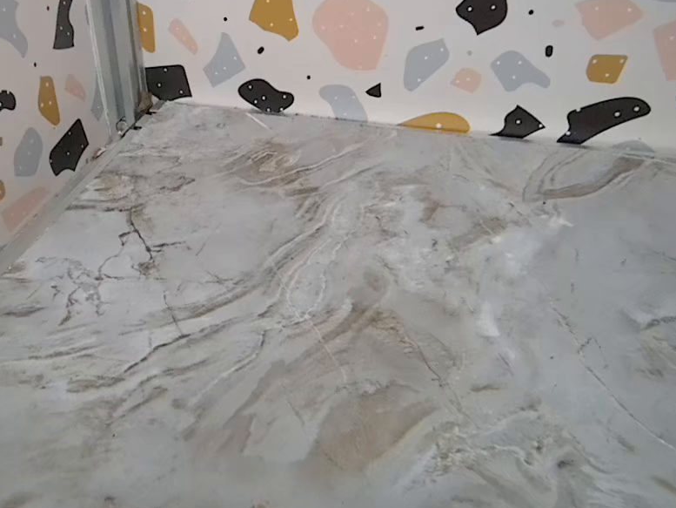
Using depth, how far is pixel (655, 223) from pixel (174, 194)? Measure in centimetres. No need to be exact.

Somewhere around 28 centimetres.

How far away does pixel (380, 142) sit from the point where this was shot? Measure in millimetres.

Depth: 451 millimetres.

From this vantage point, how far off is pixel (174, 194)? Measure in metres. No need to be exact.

Pixel (174, 194) sits about 0.38 metres away.

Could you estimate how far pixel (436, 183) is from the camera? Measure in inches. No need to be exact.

Close to 16 inches.

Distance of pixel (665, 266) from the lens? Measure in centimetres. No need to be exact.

36 centimetres from the camera.

